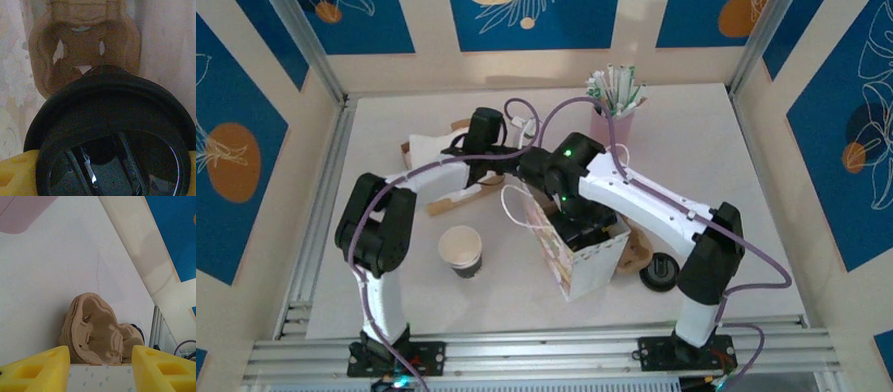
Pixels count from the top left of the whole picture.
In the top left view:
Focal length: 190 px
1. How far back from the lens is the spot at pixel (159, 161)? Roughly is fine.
about 8 cm
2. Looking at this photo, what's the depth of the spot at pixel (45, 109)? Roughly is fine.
about 9 cm
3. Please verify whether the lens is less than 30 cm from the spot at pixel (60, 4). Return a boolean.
true
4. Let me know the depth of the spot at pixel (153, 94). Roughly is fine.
about 8 cm
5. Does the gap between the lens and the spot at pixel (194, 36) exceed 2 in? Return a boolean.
true
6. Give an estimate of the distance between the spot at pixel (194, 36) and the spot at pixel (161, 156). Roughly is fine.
about 7 cm
